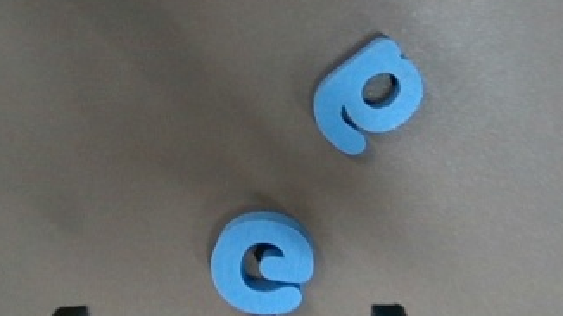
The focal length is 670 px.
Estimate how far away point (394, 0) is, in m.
0.20
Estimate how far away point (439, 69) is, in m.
0.20
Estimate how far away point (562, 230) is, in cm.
20.7
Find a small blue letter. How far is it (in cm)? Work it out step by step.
Pixel: (273, 292)
Opposite edges: (262, 211), (262, 315)
Apparent size = 315 − 211 = 104 px
True size ≈ 3.3 cm
Distance = focal length × true size ÷ apparent size = 670 × 3.3 ÷ 104 = 21.3 cm
